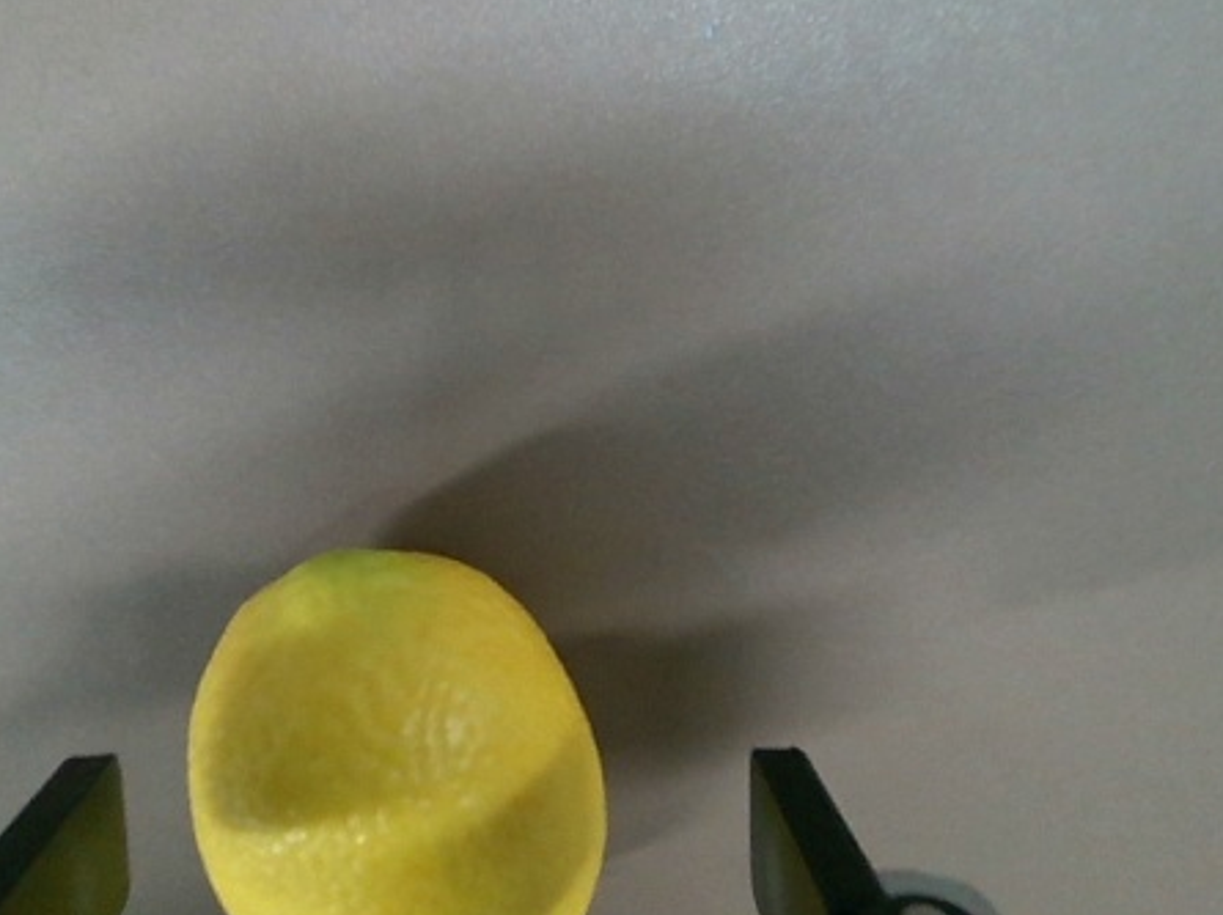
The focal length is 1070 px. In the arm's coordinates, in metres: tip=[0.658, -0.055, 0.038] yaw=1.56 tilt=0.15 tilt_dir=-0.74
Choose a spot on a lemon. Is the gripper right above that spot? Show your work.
Lemon: at (397, 789)
Where the gripper would land: (439, 765)
Gap right in the image ~ -0.004 m
Gap up in the image ~ 0.003 m
Image right, in the arm's axes = (cos(yaw), sin(yaw)) = (cos(1.56), sin(1.56)) = (0.011, 1.000)
Image up, in the arm's axes = (-sin(yaw), cos(yaw)) = (-1.000, 0.011)
Move = gap right * image right + gap up * image up = -0.004 * (0.011, 1.000) + 0.003 * (-1.000, 0.011) = (-0.003, -0.004) m
Target = tip + move = (0.658, -0.055) + (-0.003, -0.004) = (0.655, -0.059) m
Distance to move = sqrt((-0.003)**2 + (-0.004)**2) = 0.005 m
Lined up (within 0.02 m)? 0.005 < 0.02, so yes
